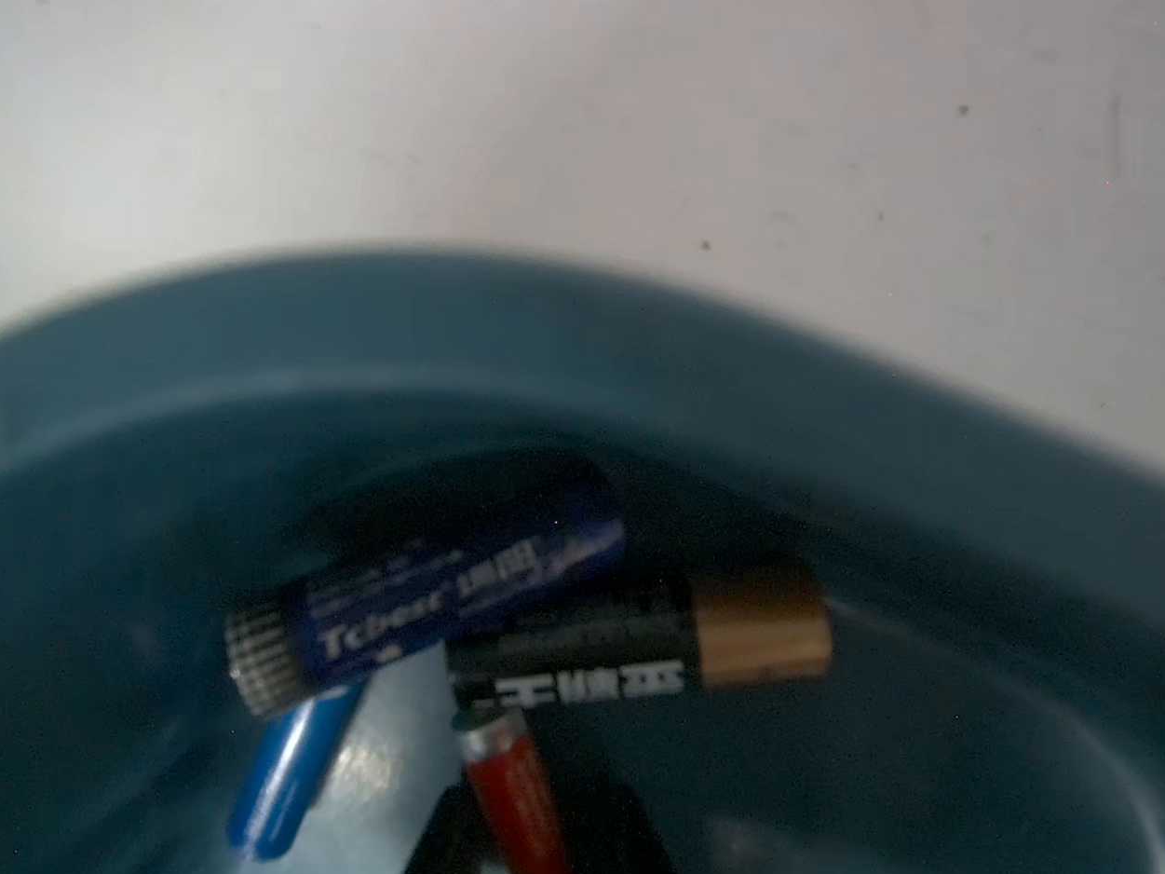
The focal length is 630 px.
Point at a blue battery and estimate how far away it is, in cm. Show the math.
Location: (299, 742)
Opposite edges: (257, 749), (324, 779)
Size in pixels = √((324 - 257)² + (779 - 749)²) = 73 px
Physical size ≈ 1.0 cm
Depth = focal length · physical size / size in pixels = 630 · 1.0 / 73 = 8.6 cm
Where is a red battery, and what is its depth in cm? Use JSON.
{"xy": [504, 765], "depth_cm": 8.1}
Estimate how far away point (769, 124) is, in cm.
8.1
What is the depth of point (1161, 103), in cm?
7.8
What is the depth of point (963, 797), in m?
0.090
